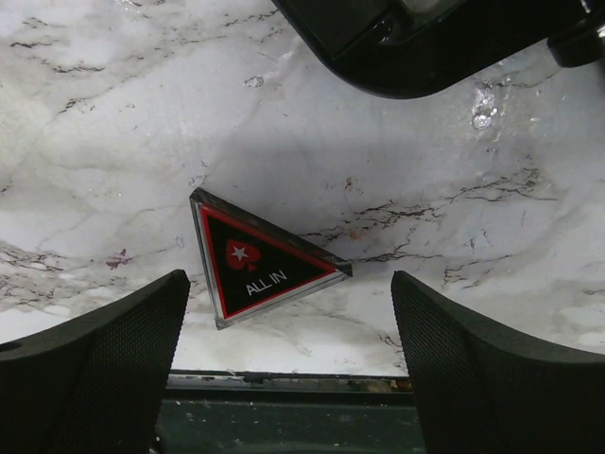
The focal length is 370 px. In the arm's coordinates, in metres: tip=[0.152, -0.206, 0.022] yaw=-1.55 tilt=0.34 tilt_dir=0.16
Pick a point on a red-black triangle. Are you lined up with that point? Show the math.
Red-black triangle: pixel (259, 269)
Where the gripper would land: (290, 270)
Offset right in the image ≈ -0.012 m
Offset up in the image ≈ 0.000 m
Image right, in the arm's axes = (cos(yaw), sin(yaw)) = (cos(-1.55), sin(-1.55)) = (0.021, -1.000)
Image up, in the arm's axes = (-sin(yaw), cos(yaw)) = (1.000, 0.021)
Move = offset right × image right + offset up × image up = -0.012 × (0.021, -1.000) + 0.000 × (1.000, 0.021) = (0.000, 0.012) m
Target = tip + move = (0.152, -0.206) + (0.000, 0.012) = (0.152, -0.194) m
Length of the move = √(0.000² + 0.012²) = 0.012 m
Lined up (within 0.02 m)? 0.012 < 0.02, so yes
